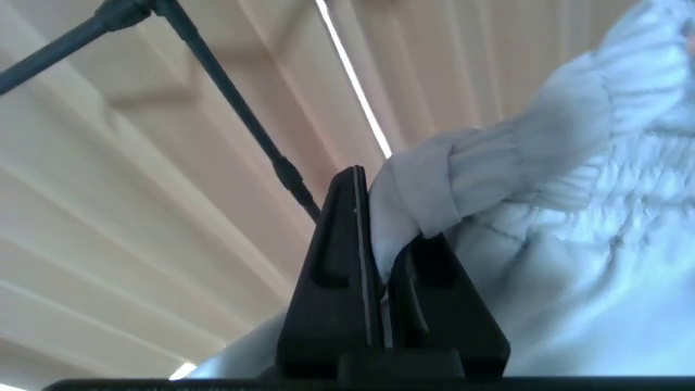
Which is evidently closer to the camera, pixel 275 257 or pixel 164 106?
pixel 164 106

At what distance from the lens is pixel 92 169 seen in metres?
0.65

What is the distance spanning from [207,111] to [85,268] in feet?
1.74

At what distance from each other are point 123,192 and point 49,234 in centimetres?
19.9

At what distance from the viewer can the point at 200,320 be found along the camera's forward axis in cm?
103.9

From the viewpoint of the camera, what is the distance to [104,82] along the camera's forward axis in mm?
546

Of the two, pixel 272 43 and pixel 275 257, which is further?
pixel 275 257

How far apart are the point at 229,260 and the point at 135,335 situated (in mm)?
456

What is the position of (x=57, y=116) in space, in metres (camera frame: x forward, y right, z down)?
(0.568, -0.464, -0.126)

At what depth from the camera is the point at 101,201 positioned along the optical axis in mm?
696

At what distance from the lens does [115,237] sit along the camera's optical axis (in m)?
0.76

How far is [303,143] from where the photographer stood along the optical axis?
0.69 metres

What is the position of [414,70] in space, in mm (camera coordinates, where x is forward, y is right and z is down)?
(619, 122, -219)

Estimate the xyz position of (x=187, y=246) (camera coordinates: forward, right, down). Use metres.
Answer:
(0.817, -0.363, 0.118)

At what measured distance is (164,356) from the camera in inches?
45.48

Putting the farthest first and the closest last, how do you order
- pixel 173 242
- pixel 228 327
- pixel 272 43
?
pixel 228 327, pixel 173 242, pixel 272 43

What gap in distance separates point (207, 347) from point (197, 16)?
1.02m

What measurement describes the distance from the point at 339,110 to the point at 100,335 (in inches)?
37.63

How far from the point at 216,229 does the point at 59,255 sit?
13.59 inches

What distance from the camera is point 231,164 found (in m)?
0.67

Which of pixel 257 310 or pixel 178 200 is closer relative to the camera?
pixel 178 200

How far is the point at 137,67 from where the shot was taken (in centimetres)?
53.6

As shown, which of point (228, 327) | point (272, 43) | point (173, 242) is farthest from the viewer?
point (228, 327)
